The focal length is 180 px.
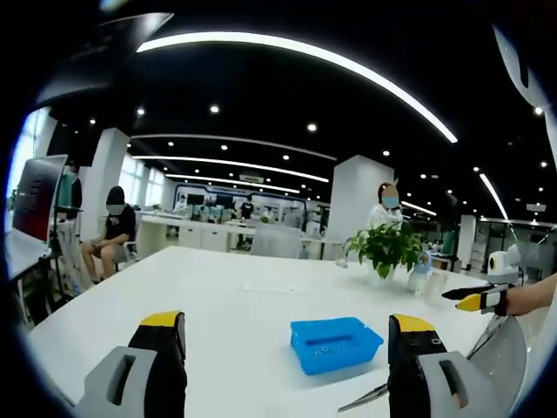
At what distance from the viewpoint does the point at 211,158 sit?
14.868 feet

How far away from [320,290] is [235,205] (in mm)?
4712

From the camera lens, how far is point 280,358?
288 millimetres

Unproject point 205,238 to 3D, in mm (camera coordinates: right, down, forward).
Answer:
(-1246, 174, 2564)

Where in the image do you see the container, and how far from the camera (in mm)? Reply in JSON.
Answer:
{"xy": [335, 355], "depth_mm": 247}

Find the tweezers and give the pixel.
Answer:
(365, 400)

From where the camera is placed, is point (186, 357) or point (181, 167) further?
point (181, 167)

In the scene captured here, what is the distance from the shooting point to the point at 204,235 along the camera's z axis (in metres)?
2.562

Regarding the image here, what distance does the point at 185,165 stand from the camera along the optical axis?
4790 millimetres

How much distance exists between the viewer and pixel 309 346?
1.088 feet

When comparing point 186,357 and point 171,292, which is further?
point 171,292

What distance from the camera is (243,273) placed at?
2.591 feet

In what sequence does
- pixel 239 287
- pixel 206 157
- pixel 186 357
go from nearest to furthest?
pixel 186 357, pixel 239 287, pixel 206 157

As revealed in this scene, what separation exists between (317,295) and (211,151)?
476.2 centimetres

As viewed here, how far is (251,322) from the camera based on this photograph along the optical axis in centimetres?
40.8

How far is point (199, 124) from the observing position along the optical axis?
2.933m

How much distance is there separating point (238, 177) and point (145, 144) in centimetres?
294.9

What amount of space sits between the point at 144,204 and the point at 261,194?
3879 millimetres

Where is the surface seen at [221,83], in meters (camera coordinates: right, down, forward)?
(-0.959, -2.049, 1.896)
